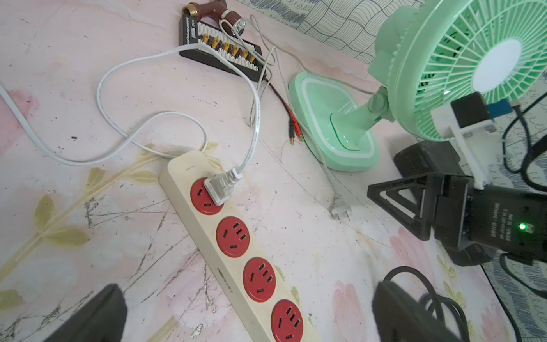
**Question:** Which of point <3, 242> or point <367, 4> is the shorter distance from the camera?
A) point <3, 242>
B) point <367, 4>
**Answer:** A

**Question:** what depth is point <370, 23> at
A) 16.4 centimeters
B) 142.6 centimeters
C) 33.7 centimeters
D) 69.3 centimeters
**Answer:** D

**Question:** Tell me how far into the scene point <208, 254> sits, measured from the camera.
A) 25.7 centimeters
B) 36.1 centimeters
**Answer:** A

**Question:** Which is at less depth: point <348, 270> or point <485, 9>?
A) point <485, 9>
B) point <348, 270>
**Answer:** A

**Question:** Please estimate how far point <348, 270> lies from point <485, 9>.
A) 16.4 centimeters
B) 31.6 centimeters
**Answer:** B

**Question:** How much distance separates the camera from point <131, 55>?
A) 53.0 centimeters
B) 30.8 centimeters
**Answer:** B

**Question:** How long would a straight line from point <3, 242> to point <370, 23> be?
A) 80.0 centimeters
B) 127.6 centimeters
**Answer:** A

